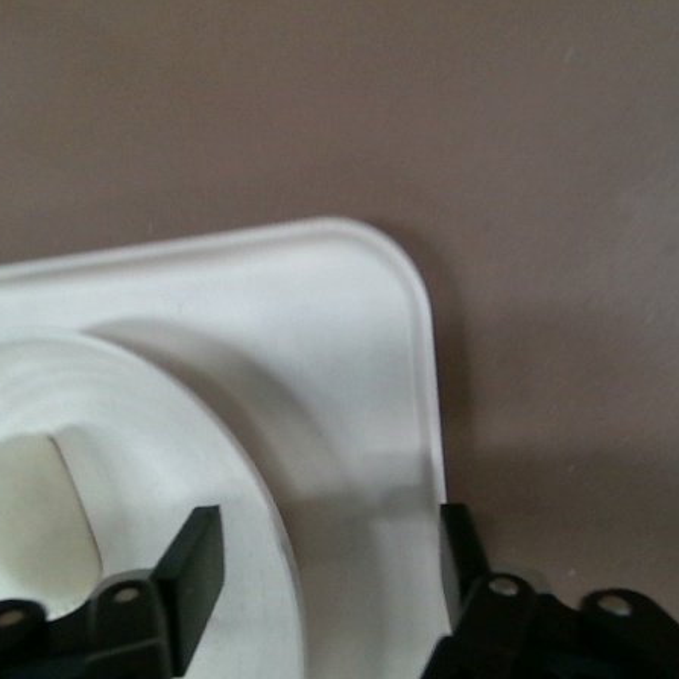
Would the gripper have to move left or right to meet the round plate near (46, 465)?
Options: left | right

left

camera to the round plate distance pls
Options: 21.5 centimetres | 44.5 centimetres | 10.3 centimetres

21.5 centimetres

